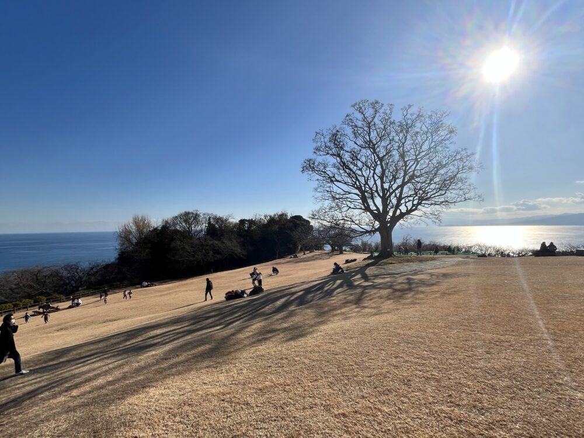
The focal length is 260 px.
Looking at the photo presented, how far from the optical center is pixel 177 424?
12.3ft

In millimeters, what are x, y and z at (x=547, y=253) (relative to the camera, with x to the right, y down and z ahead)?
(18546, 2480, 19094)

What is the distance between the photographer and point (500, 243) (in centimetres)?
3350

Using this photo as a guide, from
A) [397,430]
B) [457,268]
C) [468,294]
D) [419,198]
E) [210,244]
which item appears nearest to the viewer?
[397,430]

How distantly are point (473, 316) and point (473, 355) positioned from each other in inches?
99.4

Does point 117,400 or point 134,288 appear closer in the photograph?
point 117,400

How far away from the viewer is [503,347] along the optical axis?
4.92m

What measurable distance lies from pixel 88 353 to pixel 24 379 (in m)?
1.56

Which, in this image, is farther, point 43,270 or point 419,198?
point 43,270

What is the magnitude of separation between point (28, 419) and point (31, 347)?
8.97 m

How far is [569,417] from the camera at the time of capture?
3029mm

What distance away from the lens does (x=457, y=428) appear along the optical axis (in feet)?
10.0

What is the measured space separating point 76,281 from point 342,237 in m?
43.7

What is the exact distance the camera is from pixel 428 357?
15.8 feet

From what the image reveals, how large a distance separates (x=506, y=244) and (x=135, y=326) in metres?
38.9

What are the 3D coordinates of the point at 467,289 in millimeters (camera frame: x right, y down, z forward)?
(6567, 2634, 9844)

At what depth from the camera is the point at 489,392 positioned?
3.67 meters

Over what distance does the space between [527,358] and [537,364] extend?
23 centimetres

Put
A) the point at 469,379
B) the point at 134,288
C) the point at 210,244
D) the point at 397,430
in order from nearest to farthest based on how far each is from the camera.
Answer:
the point at 397,430 < the point at 469,379 < the point at 134,288 < the point at 210,244

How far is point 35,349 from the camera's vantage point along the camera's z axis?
32.7ft

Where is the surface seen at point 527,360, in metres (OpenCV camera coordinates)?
(3.93, 2.35, 4.39)

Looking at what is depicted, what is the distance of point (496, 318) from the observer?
6.52 m
